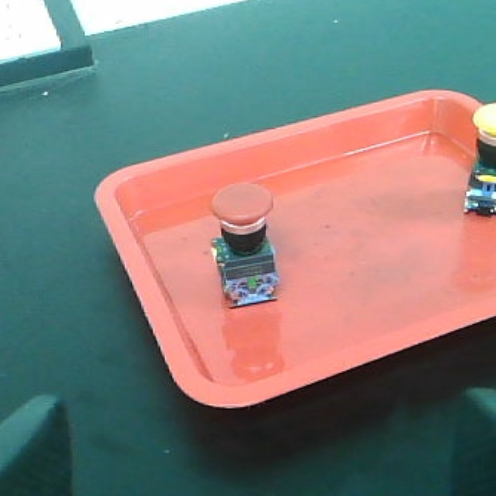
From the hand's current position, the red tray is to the right.
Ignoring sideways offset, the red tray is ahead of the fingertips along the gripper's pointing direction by 36.6 cm.
